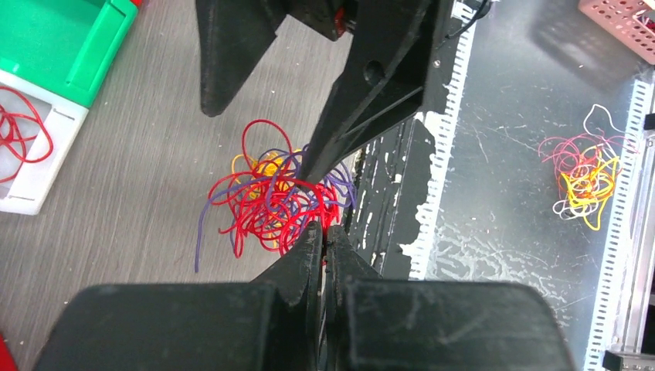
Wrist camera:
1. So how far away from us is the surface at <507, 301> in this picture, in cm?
3cm
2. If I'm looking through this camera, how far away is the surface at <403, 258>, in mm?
470mm
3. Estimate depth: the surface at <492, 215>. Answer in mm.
508mm
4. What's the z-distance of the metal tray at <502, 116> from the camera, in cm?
51cm
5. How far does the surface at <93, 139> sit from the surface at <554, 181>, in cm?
66cm
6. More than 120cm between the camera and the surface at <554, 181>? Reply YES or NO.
NO
